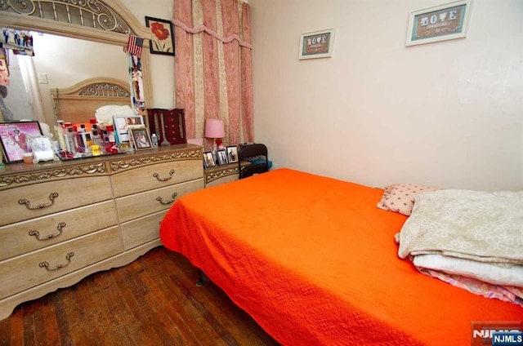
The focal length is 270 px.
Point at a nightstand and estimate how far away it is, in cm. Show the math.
Location: (222, 174)
Edge pixels: (204, 179), (249, 164)
Span in the image = √((249 - 204)² + (179 - 164)²) = 47 px
Physical span ≈ 45.4 cm
Depth = focal length × physical span / span in the image = 270 × 45.4 / 47 = 260.8 cm
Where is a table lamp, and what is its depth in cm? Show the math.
Location: (215, 132)
Edge pixels: (212, 119), (218, 148)
Span in the image = √((218 - 212)² + (148 - 119)²) = 30 px
Physical span ≈ 29.3 cm
Depth = focal length × physical span / span in the image = 270 × 29.3 / 30 = 263.7 cm
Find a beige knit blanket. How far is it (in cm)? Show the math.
Location: (467, 227)
Edge pixels: (401, 228), (522, 227)
Span in the image = √((522 - 401)² + (228 - 227)²) = 121 px
Physical span ≈ 55.5 cm
Depth = focal length × physical span / span in the image = 270 × 55.5 / 121 = 123.8 cm
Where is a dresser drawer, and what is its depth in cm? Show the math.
Location: (155, 176)
Edge pixels: (113, 185), (202, 166)
Span in the image = √((202 - 113)² + (185 - 166)²) = 91 px
Physical span ≈ 69.9 cm
Depth = focal length × physical span / span in the image = 270 × 69.9 / 91 = 207.4 cm
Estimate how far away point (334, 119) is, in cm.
233.7
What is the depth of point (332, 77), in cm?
228.9
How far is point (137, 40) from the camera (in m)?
2.113
